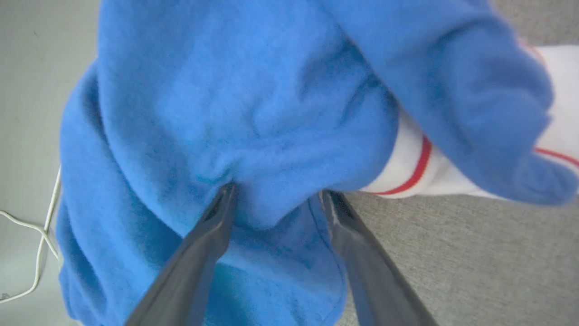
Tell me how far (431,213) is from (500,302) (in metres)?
0.06

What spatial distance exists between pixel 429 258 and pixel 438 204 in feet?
0.09

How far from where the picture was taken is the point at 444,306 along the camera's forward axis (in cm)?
11.3

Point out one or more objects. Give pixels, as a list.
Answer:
- thin white cable [44, 234]

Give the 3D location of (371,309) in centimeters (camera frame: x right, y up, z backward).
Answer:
(2.2, -4.0, -5.9)

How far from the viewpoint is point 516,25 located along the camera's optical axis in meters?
0.11

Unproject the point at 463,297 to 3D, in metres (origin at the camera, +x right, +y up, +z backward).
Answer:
(0.091, -0.072, -0.111)

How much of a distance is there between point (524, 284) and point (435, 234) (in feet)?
0.17

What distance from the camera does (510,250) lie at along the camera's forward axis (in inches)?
4.21

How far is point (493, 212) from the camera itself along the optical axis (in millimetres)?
109

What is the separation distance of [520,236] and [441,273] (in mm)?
44

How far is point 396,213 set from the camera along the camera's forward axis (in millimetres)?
118

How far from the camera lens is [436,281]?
113 mm

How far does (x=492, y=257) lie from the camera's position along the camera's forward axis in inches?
4.27

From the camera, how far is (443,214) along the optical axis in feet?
0.37
